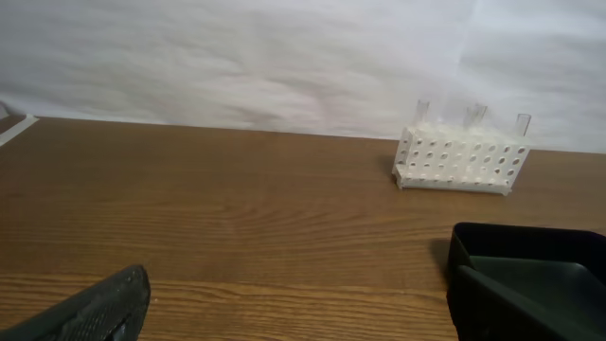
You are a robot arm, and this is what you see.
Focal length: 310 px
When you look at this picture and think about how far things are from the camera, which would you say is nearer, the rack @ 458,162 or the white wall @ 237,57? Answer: the rack
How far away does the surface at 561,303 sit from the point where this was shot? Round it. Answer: 31 centimeters
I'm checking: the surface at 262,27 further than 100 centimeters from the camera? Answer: no
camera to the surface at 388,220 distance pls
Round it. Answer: 41 centimeters
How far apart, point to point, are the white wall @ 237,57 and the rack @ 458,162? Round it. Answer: 42 centimeters
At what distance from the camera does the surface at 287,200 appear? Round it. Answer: 43 centimeters
